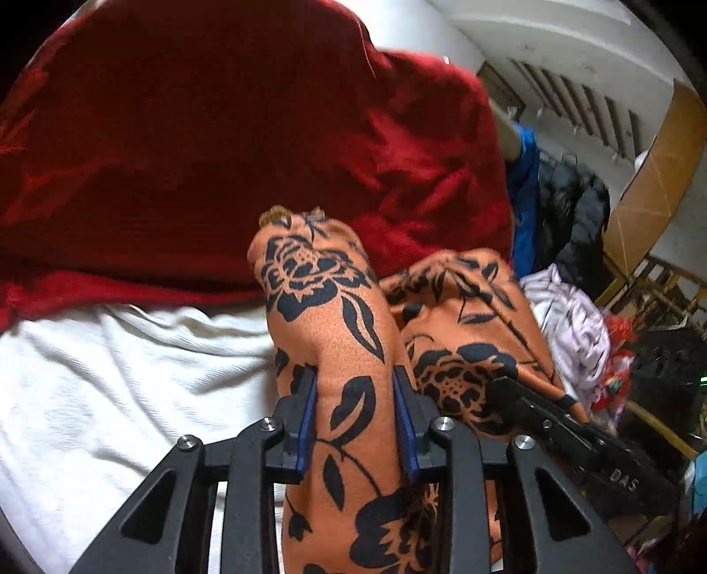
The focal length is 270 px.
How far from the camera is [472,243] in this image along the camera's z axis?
0.497 meters

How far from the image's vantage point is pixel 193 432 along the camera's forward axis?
181mm

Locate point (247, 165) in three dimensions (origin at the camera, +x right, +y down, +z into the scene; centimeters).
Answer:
(-13.2, -17.2, 29.0)

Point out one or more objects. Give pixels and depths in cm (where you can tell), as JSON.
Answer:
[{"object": "white sheet", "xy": [97, 375]}, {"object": "large red blanket", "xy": [230, 146], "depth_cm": 27.1}]

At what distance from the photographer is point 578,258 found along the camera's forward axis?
0.607 metres

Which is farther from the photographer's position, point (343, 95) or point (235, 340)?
point (343, 95)

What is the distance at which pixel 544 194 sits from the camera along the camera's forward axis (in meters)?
0.715

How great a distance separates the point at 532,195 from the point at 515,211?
0.341 feet

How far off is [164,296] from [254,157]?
0.659ft

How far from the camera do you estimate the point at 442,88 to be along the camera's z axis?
426 millimetres

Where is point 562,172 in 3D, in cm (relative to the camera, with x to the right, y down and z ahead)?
(76.4, -47.5, 68.1)

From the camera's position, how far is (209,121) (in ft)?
0.804

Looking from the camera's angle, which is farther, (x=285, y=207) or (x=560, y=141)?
(x=560, y=141)

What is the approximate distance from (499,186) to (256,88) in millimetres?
507

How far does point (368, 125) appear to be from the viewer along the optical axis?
40.5 centimetres

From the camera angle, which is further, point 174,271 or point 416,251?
point 416,251

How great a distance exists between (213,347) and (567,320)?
793 millimetres

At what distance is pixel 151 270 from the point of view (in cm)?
25.2
